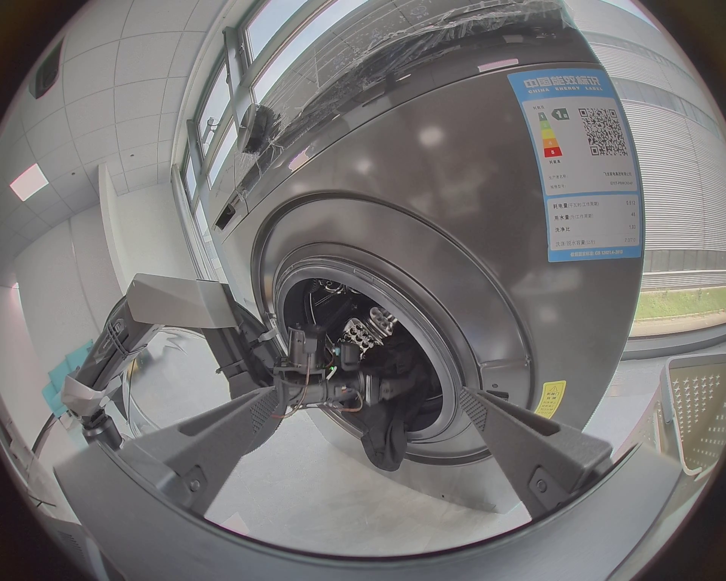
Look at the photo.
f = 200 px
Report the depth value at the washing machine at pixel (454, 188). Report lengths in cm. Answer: 10.4 centimeters.
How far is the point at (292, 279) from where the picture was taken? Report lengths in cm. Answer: 25.4 centimeters.
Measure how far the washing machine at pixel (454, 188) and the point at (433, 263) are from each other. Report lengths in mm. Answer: 54 millimeters.
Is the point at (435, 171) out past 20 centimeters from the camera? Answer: No.
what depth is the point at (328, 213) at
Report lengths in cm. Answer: 17.2 centimeters.
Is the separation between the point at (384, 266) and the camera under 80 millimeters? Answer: No.
